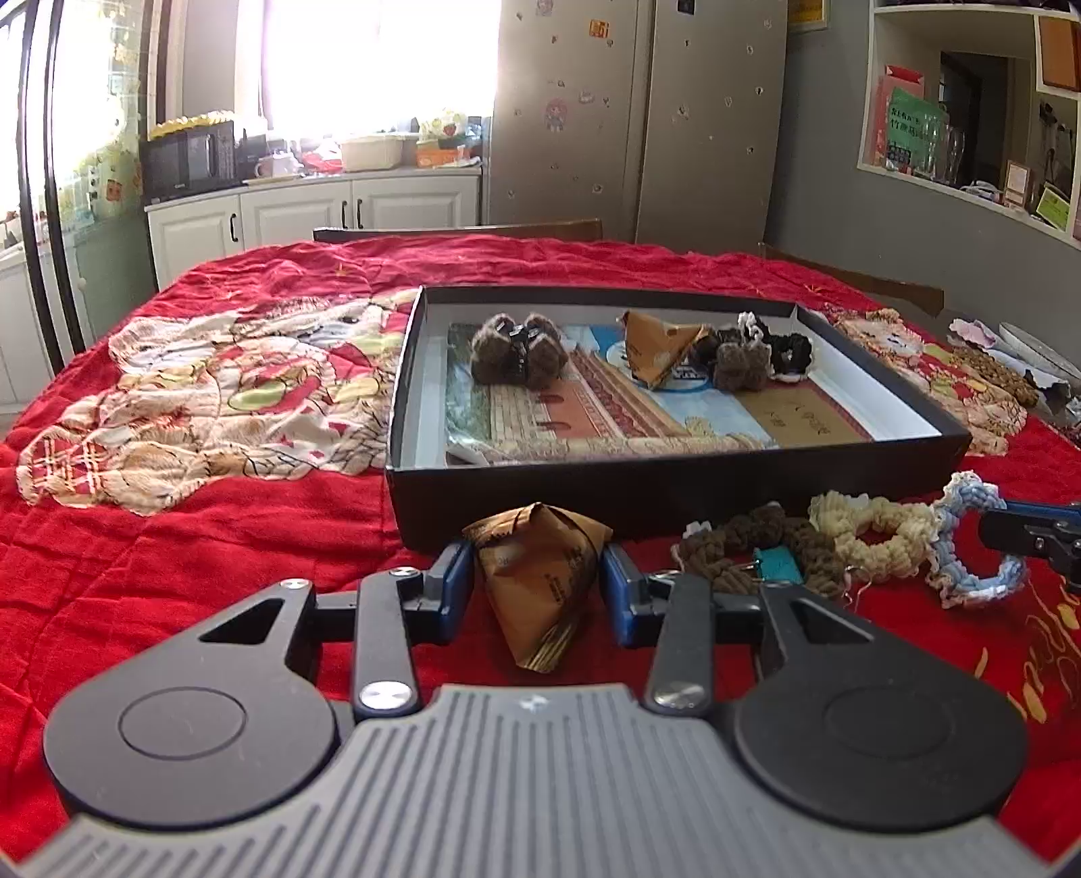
Question: Width of the brown packet please.
Answer: 3.2 centimetres

Question: Which is at less depth: the red cloth or the brown packet?
Answer: The brown packet

Question: How far is the brown packet at pixel (541, 581) to the black box at pixel (676, 487)?
Answer: 8.0 centimetres

